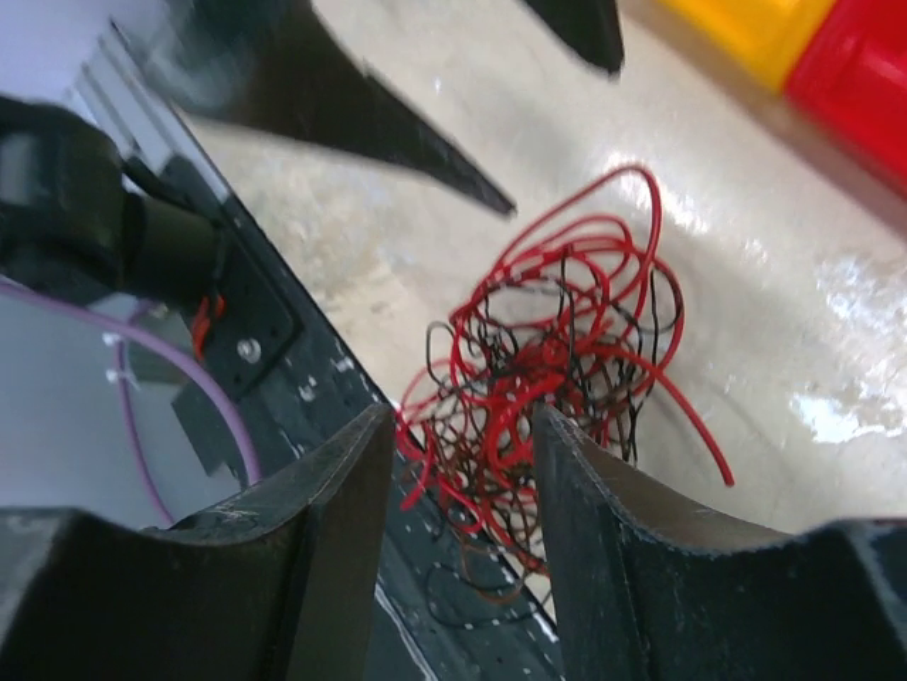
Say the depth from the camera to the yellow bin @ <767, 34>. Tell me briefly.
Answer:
The yellow bin @ <767, 34> sits 200 mm from the camera.
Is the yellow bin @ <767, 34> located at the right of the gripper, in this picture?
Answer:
Yes
